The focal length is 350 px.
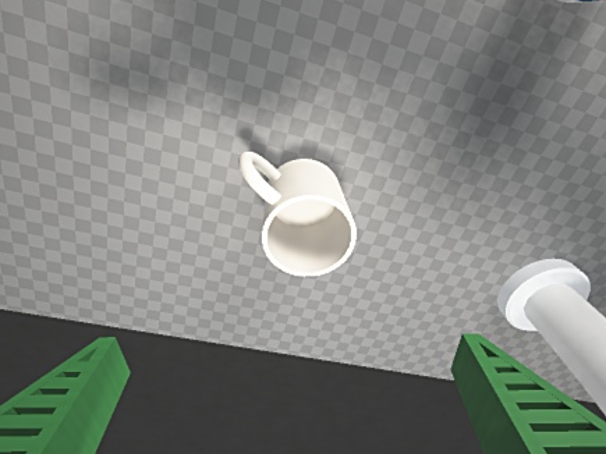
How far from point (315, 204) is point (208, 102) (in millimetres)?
124

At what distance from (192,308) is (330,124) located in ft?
0.796

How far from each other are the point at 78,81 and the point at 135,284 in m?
0.194

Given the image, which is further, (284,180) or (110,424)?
(110,424)

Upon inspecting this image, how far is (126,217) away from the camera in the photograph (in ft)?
1.059

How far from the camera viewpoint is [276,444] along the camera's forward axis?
2099mm

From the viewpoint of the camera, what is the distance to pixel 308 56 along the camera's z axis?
0.879ft

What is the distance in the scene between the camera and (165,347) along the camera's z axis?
1.636 meters

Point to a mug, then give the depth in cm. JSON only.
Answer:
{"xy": [301, 224], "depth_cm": 33.3}

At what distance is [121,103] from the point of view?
0.904 feet

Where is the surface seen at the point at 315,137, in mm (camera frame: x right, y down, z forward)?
(10, -76, 298)

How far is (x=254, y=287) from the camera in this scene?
371 millimetres

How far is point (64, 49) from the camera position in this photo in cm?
25.6

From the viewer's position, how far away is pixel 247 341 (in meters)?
0.410

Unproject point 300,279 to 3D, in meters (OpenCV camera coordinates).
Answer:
(-0.003, 0.056, 0.370)

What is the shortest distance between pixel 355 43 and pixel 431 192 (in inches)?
5.76

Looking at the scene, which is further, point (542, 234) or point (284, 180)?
point (542, 234)
